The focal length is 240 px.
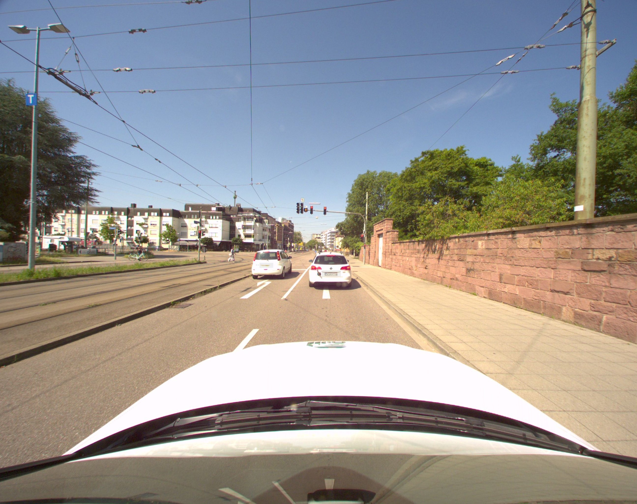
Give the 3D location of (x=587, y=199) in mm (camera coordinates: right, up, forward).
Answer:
(21409, 4080, 19277)

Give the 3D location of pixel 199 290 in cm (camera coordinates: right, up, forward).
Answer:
(-441, -141, 849)

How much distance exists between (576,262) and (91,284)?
14.5 m

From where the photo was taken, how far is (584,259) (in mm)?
4327

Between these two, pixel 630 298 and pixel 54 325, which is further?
pixel 54 325

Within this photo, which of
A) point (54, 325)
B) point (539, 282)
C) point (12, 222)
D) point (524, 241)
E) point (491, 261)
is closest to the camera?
point (54, 325)

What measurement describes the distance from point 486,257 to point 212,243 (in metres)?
75.2

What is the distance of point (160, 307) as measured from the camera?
6.34 metres

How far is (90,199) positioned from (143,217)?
4729 cm

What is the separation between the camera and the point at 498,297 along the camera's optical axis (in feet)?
21.1

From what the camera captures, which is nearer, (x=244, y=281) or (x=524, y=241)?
(x=524, y=241)

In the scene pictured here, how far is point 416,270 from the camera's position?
1229 cm

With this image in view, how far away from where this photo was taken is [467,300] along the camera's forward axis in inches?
258

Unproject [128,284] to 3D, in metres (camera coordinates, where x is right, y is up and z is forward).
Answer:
(-7.75, -1.32, 9.50)

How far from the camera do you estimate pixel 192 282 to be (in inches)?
415

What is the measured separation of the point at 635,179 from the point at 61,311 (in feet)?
88.9

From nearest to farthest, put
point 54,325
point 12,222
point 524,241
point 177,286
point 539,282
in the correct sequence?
point 54,325
point 539,282
point 524,241
point 177,286
point 12,222

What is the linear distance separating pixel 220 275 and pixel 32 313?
27.0ft

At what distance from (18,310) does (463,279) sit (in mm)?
12059

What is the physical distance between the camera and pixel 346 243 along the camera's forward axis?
6220cm

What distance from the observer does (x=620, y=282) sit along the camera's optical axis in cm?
377

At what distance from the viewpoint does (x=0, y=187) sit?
2517 cm

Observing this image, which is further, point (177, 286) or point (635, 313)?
point (177, 286)
